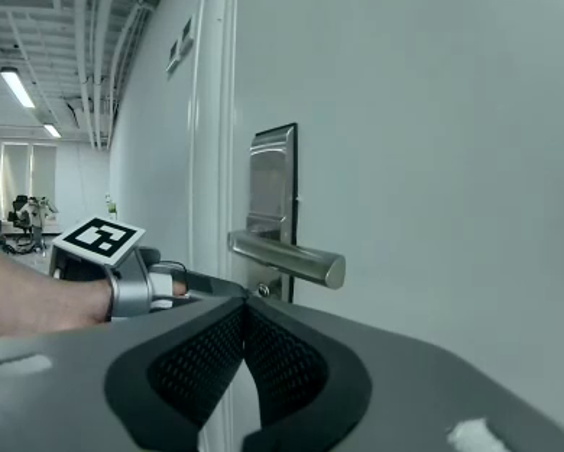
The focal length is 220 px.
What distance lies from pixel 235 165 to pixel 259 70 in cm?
13.5

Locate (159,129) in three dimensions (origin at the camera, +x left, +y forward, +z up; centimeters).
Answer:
(38.2, 57.1, 29.9)

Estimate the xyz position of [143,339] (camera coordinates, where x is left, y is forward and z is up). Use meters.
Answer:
(0.045, 0.063, -0.041)

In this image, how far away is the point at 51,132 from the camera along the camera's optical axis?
215.9 centimetres

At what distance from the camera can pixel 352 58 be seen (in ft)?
0.51

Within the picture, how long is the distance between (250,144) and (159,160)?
18.08 inches

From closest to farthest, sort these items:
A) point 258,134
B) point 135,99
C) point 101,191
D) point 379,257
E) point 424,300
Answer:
1. point 424,300
2. point 379,257
3. point 258,134
4. point 135,99
5. point 101,191

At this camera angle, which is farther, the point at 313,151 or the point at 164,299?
the point at 313,151

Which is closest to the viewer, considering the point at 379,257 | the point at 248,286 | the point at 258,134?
the point at 379,257

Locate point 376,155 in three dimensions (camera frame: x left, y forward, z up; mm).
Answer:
(-75, 161, 52)

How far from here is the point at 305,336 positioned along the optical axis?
0.08m

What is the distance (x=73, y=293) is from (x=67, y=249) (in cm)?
3.8

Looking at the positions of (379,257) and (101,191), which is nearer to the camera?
(379,257)

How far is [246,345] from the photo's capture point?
0.11 metres

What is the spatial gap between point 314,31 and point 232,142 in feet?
0.59

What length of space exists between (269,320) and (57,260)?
0.19 meters

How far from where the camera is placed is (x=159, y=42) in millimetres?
597

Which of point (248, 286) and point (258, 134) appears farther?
point (248, 286)

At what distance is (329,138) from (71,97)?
3.25 m

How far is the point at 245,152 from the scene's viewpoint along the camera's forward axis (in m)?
0.27

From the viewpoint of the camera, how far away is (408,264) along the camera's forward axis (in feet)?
0.51

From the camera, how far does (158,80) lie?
0.59 m

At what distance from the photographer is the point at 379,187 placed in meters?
0.16
